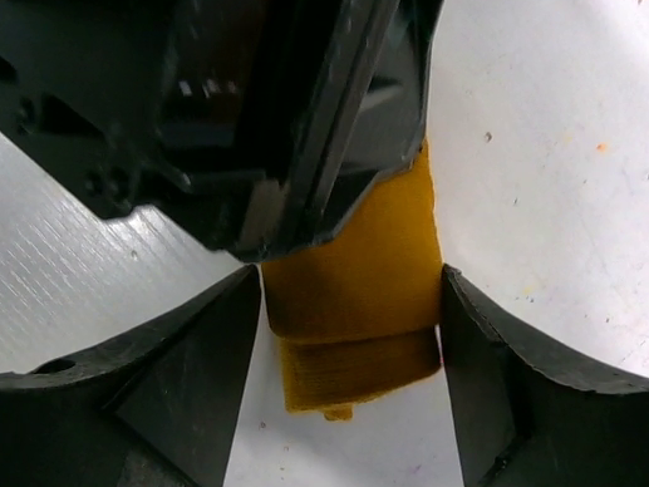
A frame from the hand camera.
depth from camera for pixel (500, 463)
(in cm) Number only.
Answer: 7.8
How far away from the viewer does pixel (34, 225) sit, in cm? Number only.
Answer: 15.9
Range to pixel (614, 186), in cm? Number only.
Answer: 17.0
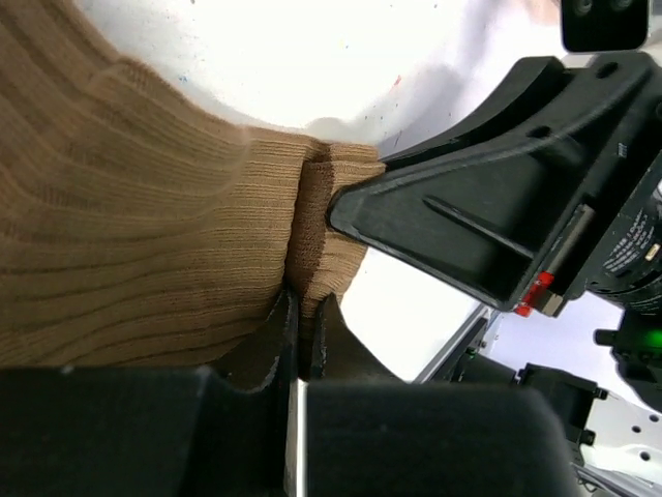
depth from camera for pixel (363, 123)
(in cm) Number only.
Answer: 16.7
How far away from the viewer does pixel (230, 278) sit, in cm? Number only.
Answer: 12.9
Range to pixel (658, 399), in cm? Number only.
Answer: 22.4
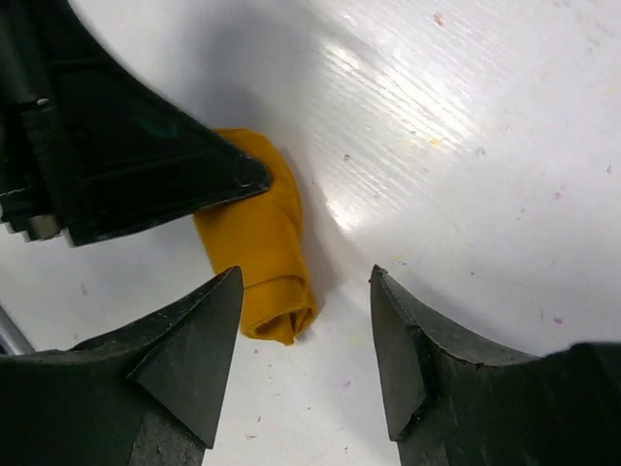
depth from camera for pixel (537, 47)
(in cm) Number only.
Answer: 15.7
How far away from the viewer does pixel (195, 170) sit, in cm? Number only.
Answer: 16.3
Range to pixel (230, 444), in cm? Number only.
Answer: 24.4
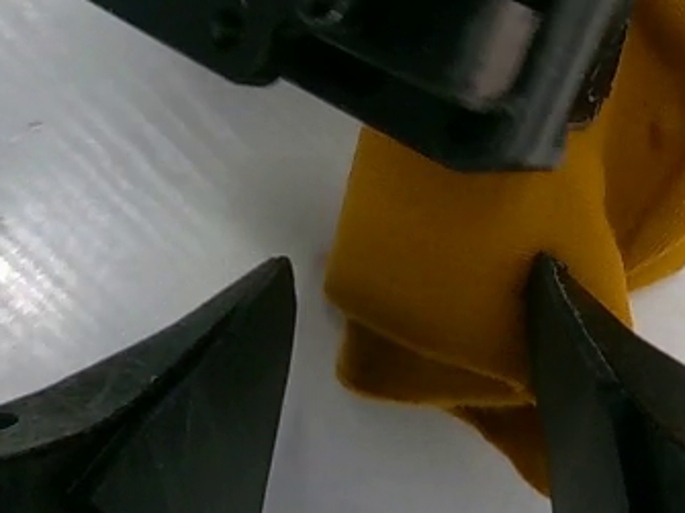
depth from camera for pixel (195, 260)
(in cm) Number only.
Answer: 16.7
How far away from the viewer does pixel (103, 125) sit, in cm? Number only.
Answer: 16.4
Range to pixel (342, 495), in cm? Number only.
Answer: 17.2
